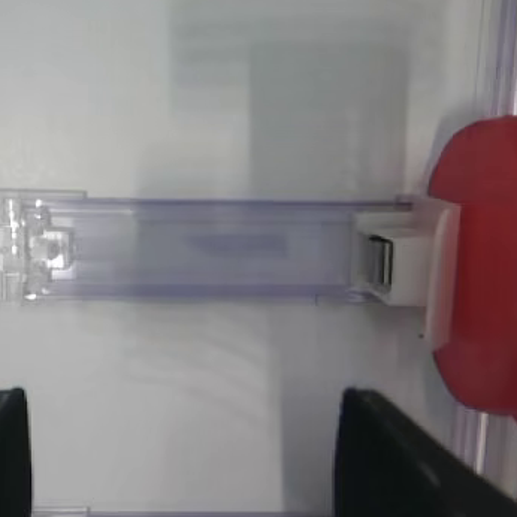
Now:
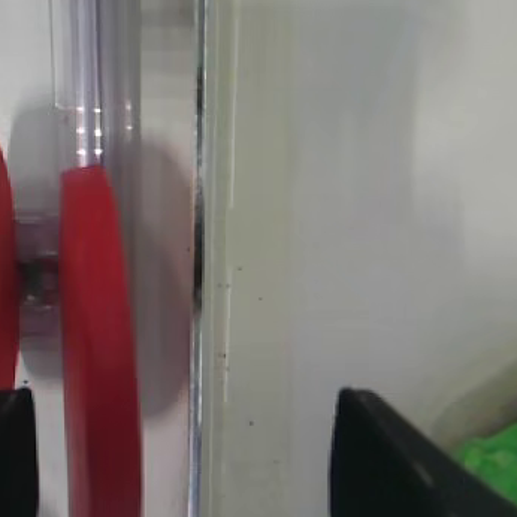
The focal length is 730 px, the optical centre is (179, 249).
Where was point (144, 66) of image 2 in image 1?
out of view
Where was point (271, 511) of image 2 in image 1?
out of view
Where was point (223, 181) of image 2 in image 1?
out of view
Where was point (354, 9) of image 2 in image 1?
out of view
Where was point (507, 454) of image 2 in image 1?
out of view
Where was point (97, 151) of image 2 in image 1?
hidden
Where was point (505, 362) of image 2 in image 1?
out of view
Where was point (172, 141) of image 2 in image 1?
out of view
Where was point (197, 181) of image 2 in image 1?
out of view
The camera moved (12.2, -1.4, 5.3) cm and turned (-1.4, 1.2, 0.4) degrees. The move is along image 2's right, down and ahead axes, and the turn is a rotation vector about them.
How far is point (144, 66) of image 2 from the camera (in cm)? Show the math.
In image 1: out of view, so can't triangulate
Estimated depth ≈ 18.6 cm
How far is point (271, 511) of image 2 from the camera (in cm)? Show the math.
In image 1: out of view, so can't triangulate
Estimated depth ≈ 21.5 cm
